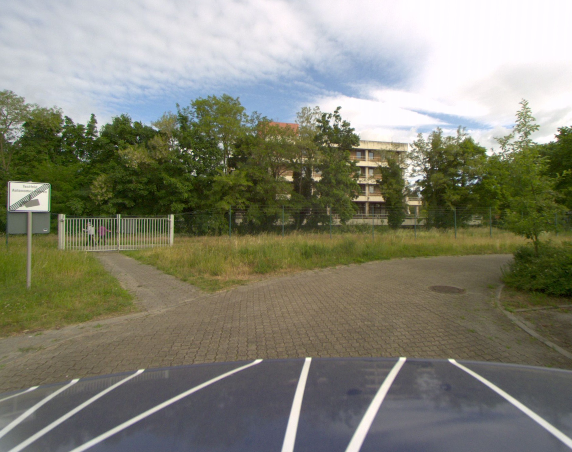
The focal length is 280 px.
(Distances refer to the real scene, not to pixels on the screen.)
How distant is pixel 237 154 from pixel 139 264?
68.1ft

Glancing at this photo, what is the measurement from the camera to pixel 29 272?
7.87m

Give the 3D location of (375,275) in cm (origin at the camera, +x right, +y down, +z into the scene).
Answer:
(286, 155, 865)

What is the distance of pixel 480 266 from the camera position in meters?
9.98

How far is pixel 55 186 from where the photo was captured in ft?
86.3

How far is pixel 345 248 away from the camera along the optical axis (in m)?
12.0

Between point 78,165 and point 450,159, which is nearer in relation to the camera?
point 78,165

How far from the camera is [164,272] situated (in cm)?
915

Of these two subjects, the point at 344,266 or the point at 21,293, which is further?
the point at 344,266

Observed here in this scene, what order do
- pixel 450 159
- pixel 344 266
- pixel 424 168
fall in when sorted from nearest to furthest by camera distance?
1. pixel 344 266
2. pixel 450 159
3. pixel 424 168

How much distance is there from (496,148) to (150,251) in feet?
48.1

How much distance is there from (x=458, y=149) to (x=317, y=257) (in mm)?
28223

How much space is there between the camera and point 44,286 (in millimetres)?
7106

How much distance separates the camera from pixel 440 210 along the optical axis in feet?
107

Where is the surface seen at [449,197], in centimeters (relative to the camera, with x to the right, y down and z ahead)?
(1808, -316, 2918)

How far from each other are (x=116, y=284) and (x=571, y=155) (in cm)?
1318

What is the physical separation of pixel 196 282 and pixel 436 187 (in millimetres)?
33245

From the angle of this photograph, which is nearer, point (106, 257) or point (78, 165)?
point (106, 257)

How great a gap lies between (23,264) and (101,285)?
2.30m

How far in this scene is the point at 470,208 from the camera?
3217cm

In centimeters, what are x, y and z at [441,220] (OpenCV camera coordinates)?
(1925, -73, 3272)

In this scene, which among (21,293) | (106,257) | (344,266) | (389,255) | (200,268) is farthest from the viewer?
(106,257)

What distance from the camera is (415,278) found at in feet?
26.5
